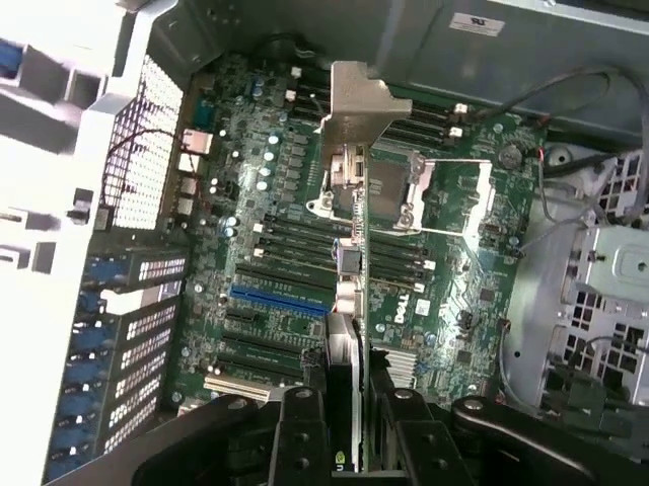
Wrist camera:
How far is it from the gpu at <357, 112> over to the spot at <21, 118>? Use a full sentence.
A string stretched from the gpu at <357, 112> to the spot at <21, 118> would measure 32.9 centimeters.
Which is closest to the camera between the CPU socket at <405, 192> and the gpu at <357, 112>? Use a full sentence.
Between the CPU socket at <405, 192> and the gpu at <357, 112>, the lens is nearest to the gpu.
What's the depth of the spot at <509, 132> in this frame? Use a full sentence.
Measured from the camera, the spot at <509, 132> is 34.7 centimeters away.
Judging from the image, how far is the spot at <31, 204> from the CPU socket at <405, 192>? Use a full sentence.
Measured in 3D, the distance from the spot at <31, 204> to the CPU socket at <405, 192> is 34.1 centimeters.
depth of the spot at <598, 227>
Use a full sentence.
From the viewpoint of this photo, the spot at <598, 227> is 27.1 centimeters away.
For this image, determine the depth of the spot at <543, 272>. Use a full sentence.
The spot at <543, 272> sits 36.2 centimeters from the camera.
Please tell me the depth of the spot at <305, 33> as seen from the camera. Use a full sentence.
The spot at <305, 33> sits 30.2 centimeters from the camera.
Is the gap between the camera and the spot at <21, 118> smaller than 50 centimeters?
Yes
